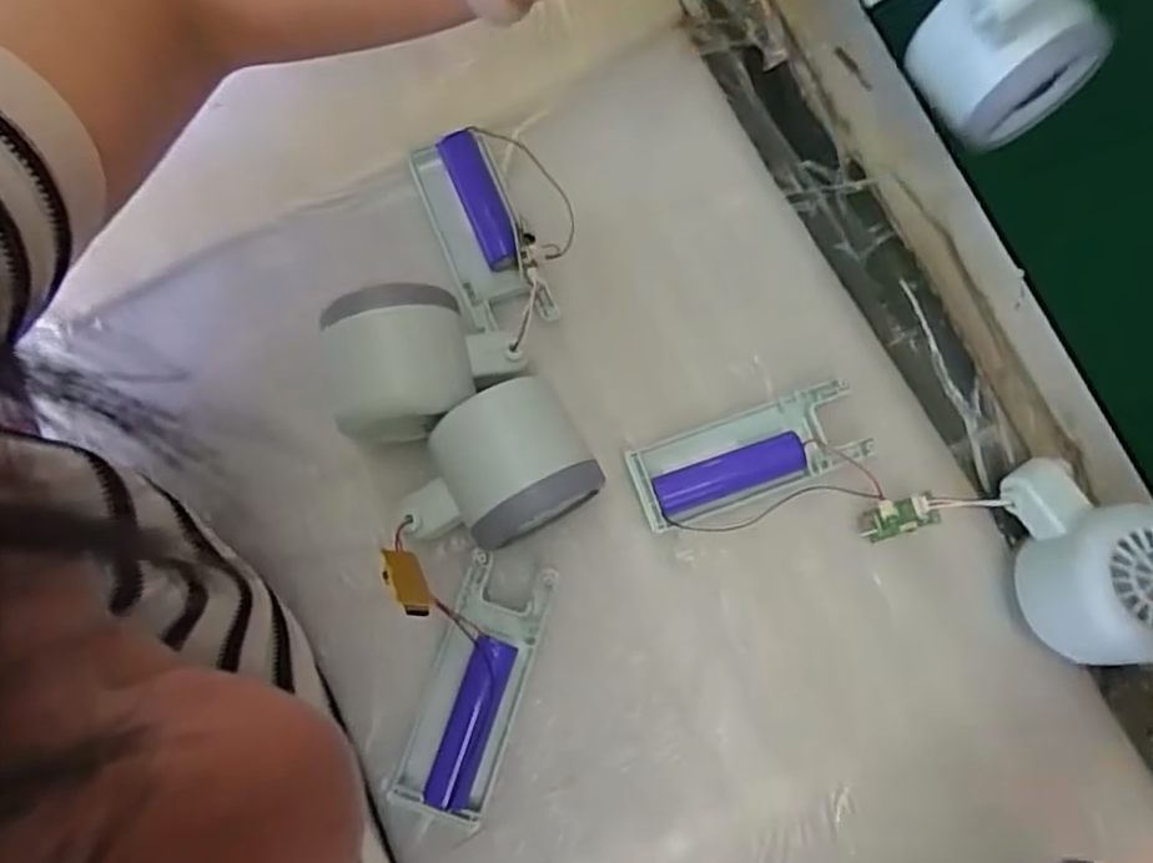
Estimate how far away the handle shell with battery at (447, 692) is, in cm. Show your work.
Edge pixels: (543, 568), (450, 820)
Real size ≈ 10.9 cm
Size in pixels = √((543 - 450)² + (820 - 568)²) = 269 px
Focal length ≈ 790 px
Depth = focal length × real size / size in pixels = 790 × 10.9 / 269 = 32.0 cm
